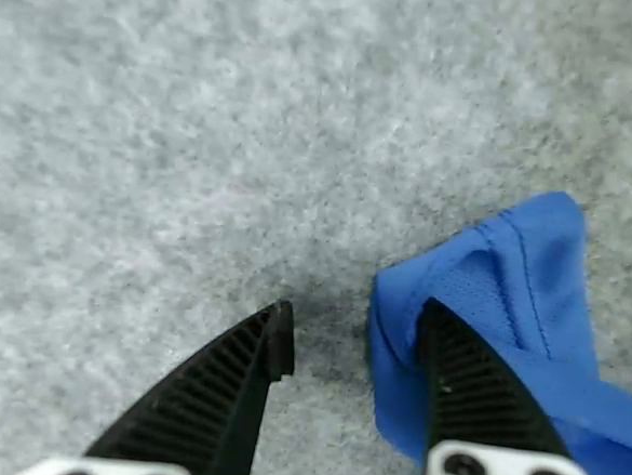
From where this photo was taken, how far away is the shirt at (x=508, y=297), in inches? 4.8 in
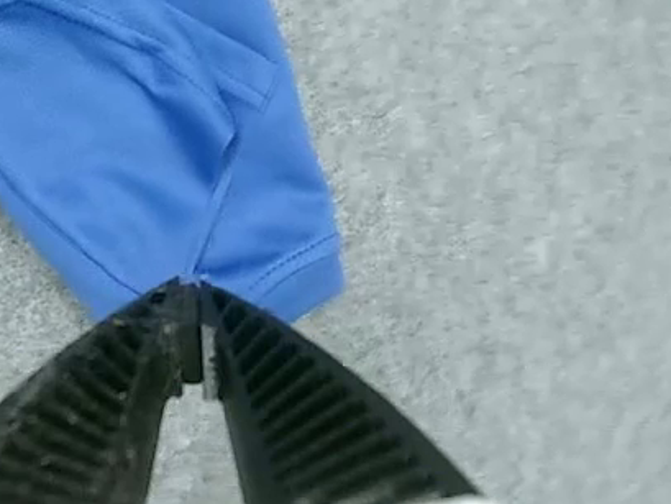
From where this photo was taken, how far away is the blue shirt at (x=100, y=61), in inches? 10.1 in
